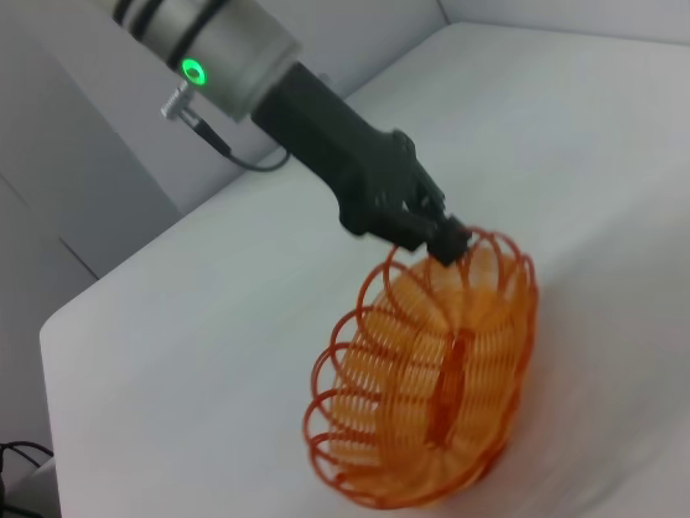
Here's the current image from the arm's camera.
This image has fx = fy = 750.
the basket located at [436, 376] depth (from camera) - 49.9 cm
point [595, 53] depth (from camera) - 77.2 cm
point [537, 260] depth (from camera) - 57.7 cm
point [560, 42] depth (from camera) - 83.3 cm
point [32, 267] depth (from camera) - 154.5 cm
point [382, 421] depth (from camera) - 49.1 cm
